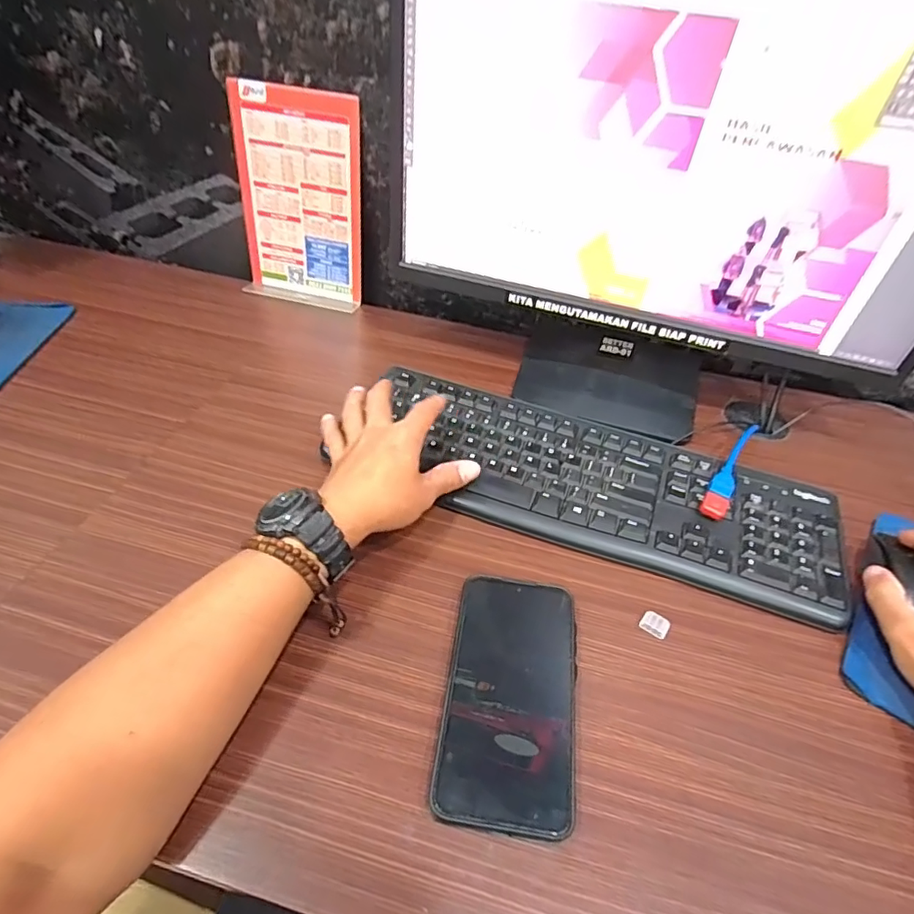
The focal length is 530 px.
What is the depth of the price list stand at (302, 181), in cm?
61.5
